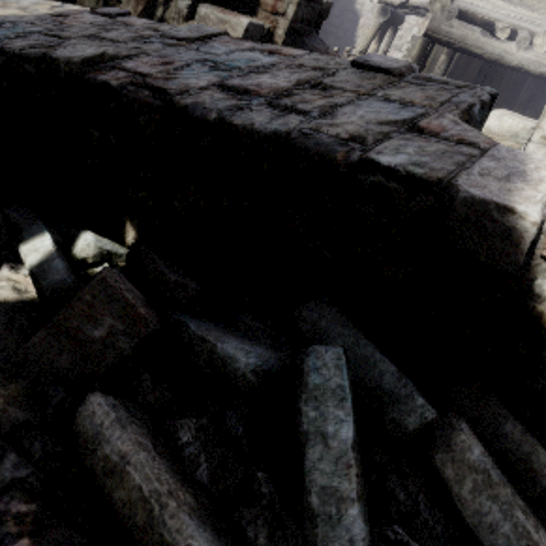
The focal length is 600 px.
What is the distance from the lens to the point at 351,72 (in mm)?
3240

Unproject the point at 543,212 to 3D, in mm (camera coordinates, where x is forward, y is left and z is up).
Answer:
(1972, -814, 202)

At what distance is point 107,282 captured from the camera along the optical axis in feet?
7.99

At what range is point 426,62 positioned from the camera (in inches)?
599

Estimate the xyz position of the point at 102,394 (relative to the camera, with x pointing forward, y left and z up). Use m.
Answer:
(2.19, 0.64, -0.43)

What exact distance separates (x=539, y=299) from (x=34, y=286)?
207 cm

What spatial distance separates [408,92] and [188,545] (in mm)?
2222

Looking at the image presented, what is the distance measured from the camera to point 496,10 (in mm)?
13446

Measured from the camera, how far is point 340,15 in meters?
31.5

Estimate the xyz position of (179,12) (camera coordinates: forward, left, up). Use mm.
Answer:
(7753, 1300, 3584)

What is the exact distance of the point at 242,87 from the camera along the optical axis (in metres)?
2.91

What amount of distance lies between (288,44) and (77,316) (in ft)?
22.9

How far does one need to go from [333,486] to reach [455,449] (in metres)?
0.45

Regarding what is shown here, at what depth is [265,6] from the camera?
26.8ft

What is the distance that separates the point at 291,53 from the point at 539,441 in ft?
7.87

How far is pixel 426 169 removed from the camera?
2.19m

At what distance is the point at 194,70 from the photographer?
3128 mm
